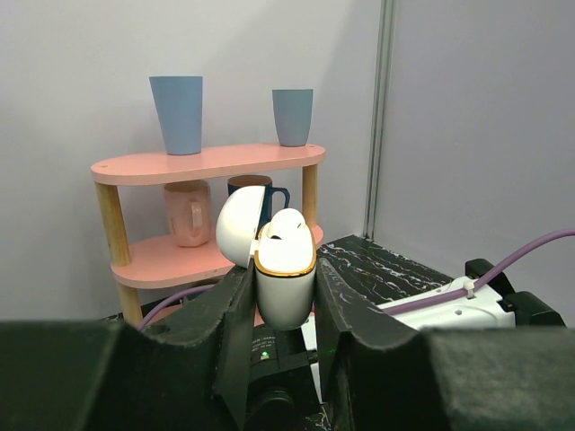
(1) To grasp the lid located at column 238, row 219, what opening width is needed? Give it in centimetres. Number only.
Solution: 1.4
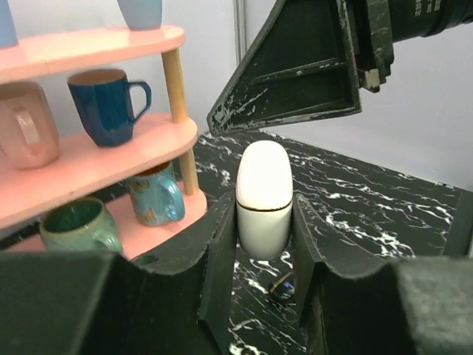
(2) To grasp the white charging case, what opening width is needed? Give it in centimetres. Number only.
Solution: 2.1
